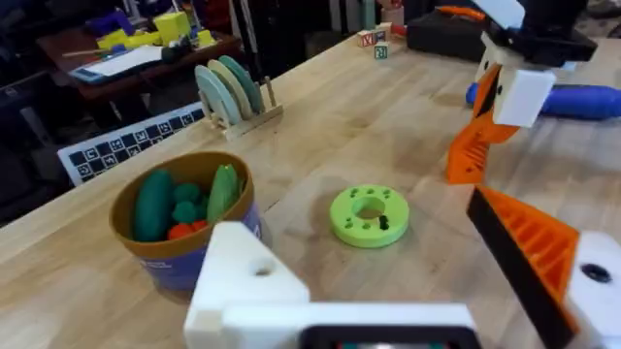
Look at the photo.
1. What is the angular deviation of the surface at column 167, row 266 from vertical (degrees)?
4
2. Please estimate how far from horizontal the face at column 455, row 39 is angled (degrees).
88
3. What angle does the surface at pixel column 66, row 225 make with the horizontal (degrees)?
0
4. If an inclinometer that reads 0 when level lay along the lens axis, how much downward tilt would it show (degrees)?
36
